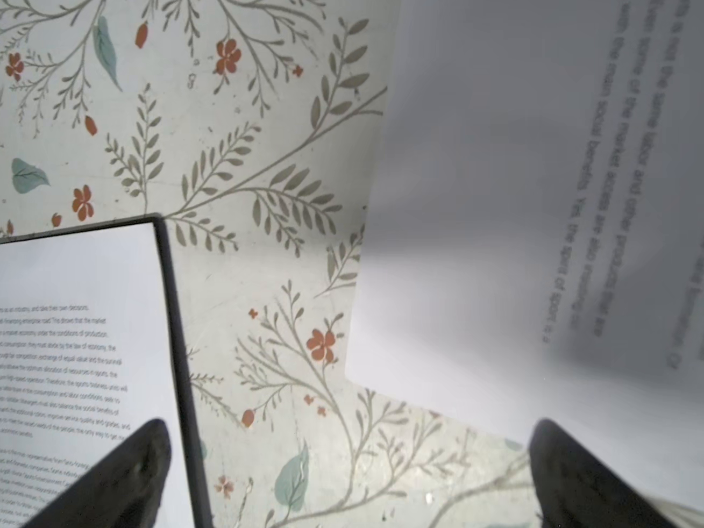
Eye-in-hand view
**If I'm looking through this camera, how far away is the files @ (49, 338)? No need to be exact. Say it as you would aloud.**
twenty centimetres

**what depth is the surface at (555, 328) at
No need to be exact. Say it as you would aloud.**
eleven centimetres

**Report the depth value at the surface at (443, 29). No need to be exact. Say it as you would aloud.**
eleven centimetres

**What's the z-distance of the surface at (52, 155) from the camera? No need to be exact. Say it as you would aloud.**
eighteen centimetres

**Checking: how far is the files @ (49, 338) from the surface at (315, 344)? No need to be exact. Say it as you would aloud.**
sixteen centimetres

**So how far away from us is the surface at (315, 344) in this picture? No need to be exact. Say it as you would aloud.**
fifteen centimetres

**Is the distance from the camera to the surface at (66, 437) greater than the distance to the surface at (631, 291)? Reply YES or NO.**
YES

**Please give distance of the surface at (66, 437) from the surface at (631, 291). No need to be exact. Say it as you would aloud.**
twenty-seven centimetres

